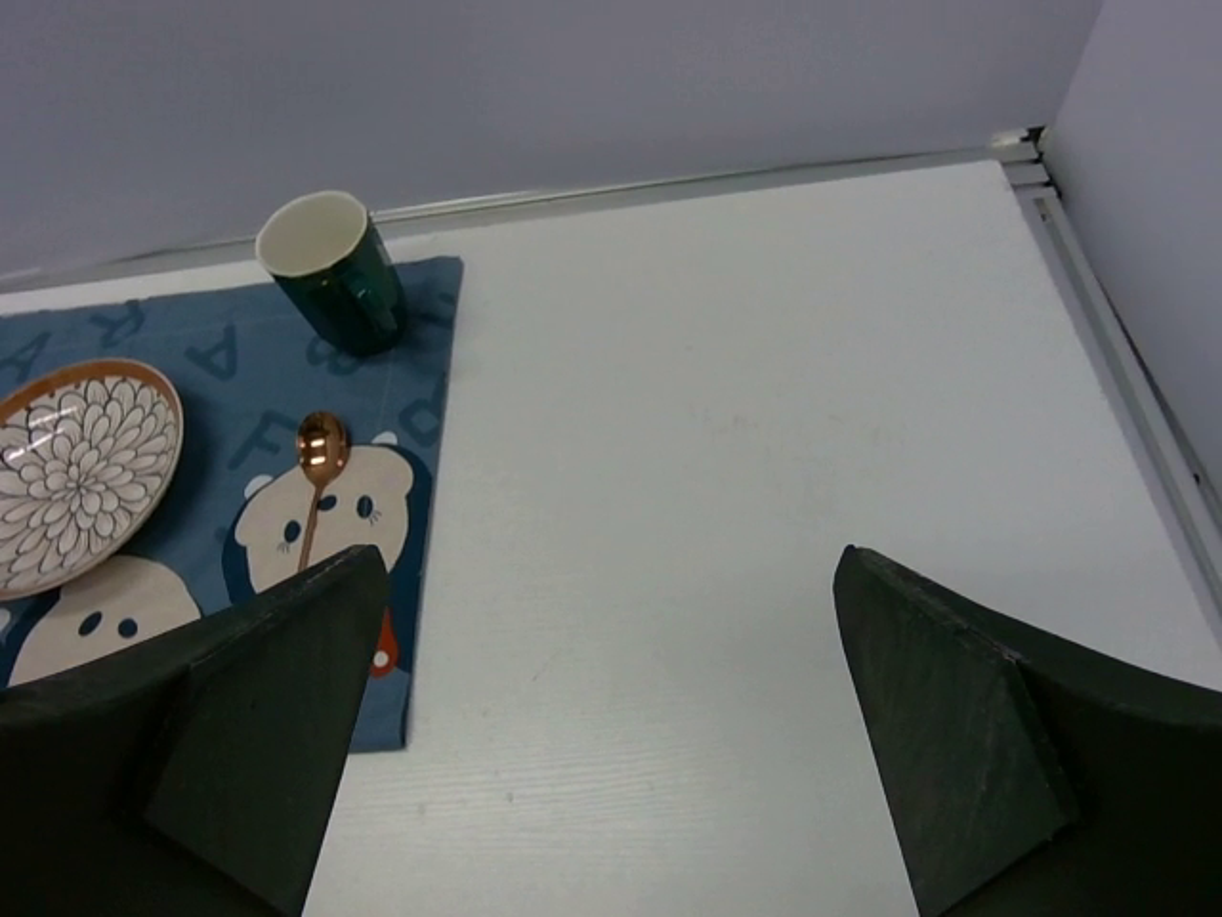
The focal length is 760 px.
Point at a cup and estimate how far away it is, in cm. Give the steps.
Position in the image: (335, 272)
Opposite edges: (287, 204), (397, 338)
Span in the image = sqrt((397 - 287)^2 + (338 - 204)^2) = 173 px
True span ≈ 12.4 cm
Depth = focal length * true span / span in the image = 760 * 12.4 / 173 = 54.5 cm
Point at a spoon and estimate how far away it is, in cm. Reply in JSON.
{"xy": [316, 476], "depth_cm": 54.8}
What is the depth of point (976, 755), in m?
0.089
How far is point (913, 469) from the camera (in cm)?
48.8
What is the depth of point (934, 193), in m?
0.613
